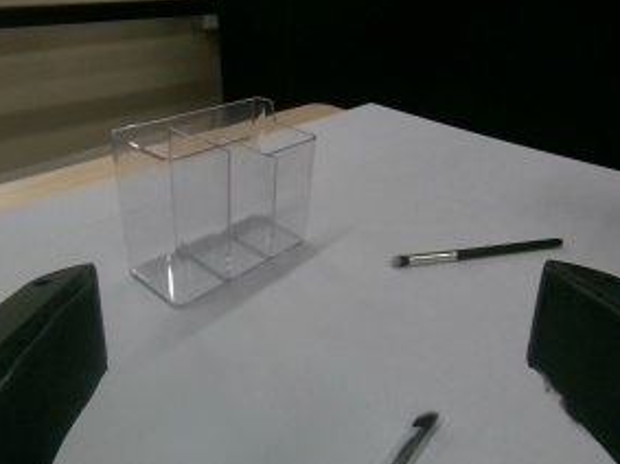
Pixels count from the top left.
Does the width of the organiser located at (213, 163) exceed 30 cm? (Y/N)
N.
